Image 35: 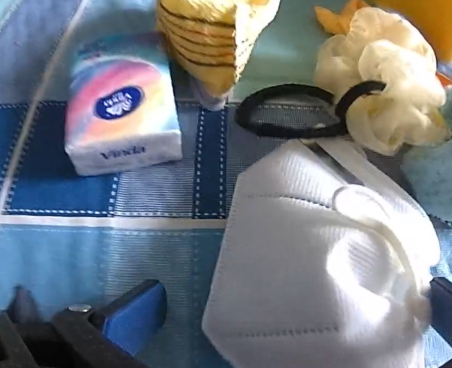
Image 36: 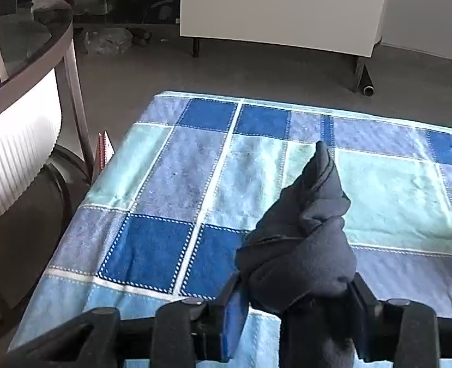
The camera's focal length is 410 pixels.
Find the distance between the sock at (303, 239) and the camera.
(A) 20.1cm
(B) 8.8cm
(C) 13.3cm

C

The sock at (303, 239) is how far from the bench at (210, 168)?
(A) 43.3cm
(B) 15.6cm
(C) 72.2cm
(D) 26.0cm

D

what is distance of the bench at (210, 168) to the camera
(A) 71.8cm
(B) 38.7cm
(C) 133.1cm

B

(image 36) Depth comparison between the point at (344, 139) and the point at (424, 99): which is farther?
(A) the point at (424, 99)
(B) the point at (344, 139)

A

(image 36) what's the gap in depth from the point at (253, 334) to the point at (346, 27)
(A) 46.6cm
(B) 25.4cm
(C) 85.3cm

C

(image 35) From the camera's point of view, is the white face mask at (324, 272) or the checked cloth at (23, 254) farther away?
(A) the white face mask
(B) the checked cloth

B

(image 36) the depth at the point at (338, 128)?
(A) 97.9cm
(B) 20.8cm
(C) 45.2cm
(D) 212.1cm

C

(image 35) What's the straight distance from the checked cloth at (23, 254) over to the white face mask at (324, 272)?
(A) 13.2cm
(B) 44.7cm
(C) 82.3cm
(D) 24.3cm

A

